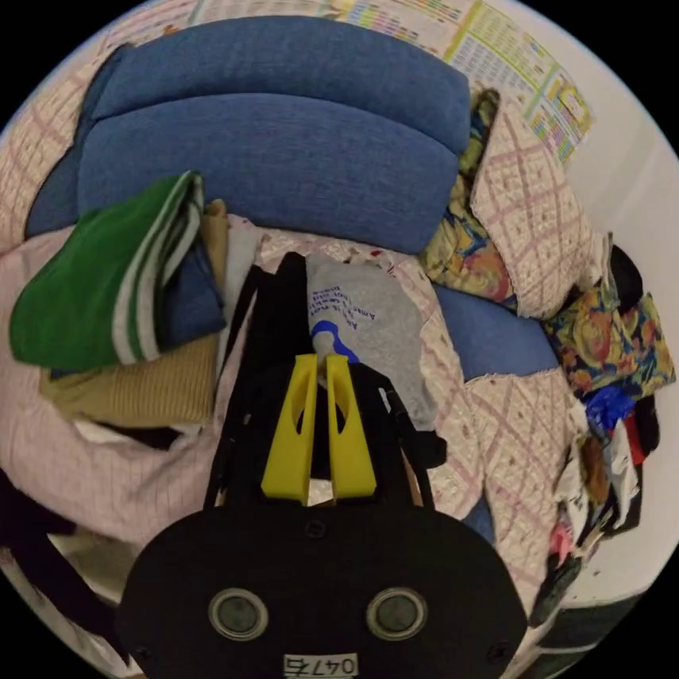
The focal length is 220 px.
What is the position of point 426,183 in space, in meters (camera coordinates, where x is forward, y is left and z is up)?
(0.444, -0.206, 0.375)

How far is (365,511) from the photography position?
45mm

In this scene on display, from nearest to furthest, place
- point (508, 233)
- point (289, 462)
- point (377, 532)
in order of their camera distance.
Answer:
point (377, 532) → point (289, 462) → point (508, 233)

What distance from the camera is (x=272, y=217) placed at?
442mm

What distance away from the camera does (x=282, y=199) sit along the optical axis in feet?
1.354

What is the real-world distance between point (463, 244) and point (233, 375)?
2.185ft

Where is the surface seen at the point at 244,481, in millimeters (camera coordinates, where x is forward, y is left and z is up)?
(56, 29, -43)

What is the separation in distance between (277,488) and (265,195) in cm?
49.7

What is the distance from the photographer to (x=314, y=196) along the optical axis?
1.392 ft

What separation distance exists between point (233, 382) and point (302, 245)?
33.3 cm

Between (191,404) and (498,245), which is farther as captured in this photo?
(498,245)

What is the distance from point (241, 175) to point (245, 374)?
37.6 cm

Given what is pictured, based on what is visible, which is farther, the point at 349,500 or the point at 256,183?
the point at 256,183

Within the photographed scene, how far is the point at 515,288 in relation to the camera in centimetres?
65.8

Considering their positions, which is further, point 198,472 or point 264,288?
point 264,288

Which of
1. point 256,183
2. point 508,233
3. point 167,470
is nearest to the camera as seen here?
point 167,470

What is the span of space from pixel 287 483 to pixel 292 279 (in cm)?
39.4

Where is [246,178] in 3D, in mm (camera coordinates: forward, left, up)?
(356, 176, 317)

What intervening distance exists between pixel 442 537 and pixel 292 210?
53.4cm

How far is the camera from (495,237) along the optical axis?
54.6 centimetres

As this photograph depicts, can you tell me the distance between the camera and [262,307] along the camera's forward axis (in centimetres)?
36.4

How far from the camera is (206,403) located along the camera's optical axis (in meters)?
0.249

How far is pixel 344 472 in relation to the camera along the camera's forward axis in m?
0.062
